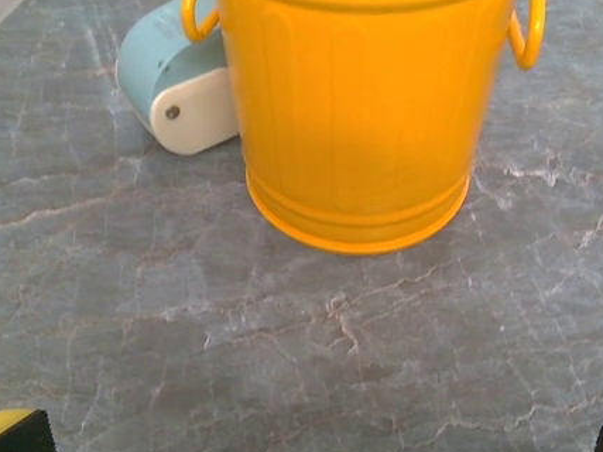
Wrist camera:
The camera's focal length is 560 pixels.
### Camera distance of the surface at (572,119), in m?
0.249

### What's the as-the-crow-flies distance from the surface at (572,119) to the surface at (229,139), in m?
0.156

### Of the surface at (386,238) and the surface at (229,139), which one is farther from the camera?
surface at (229,139)

